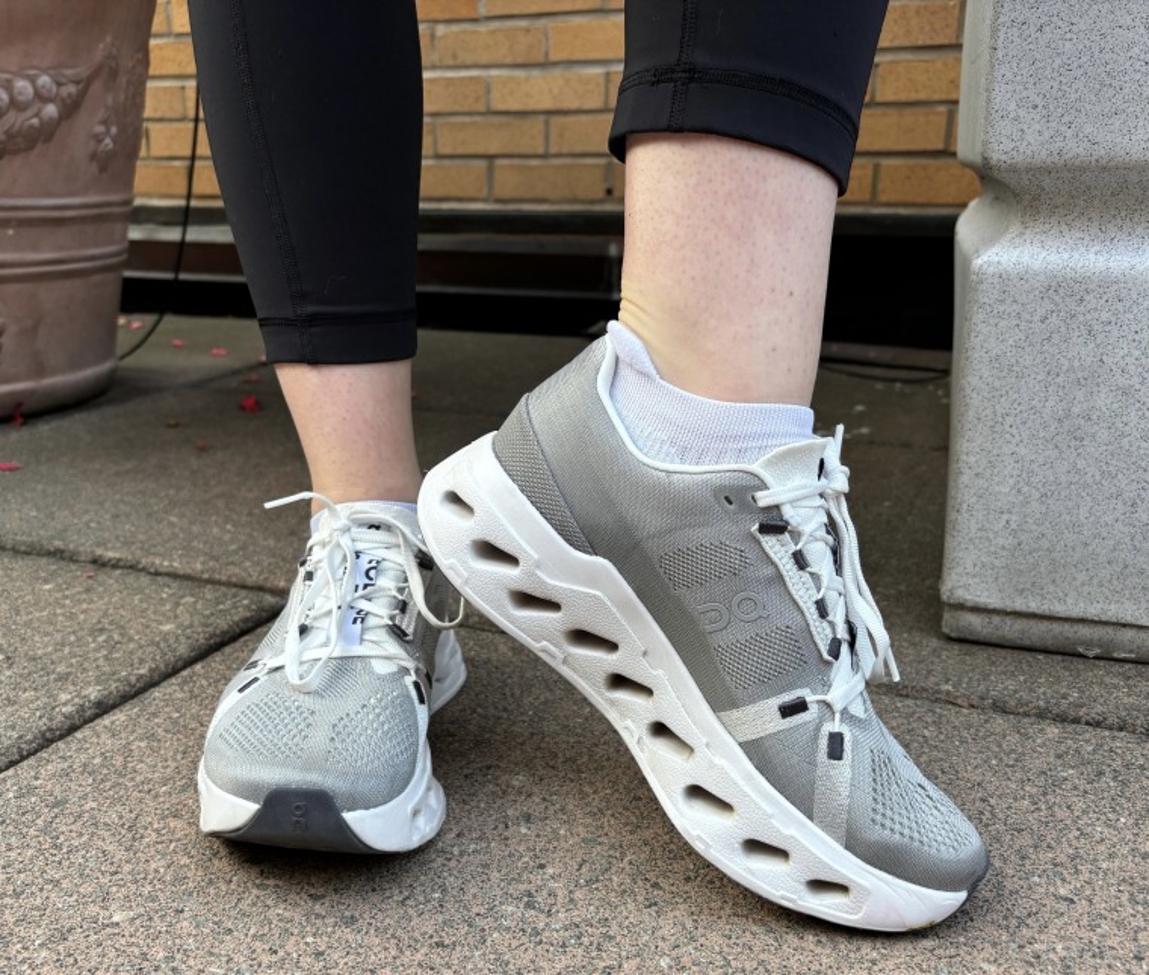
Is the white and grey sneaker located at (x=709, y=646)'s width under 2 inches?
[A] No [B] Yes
A
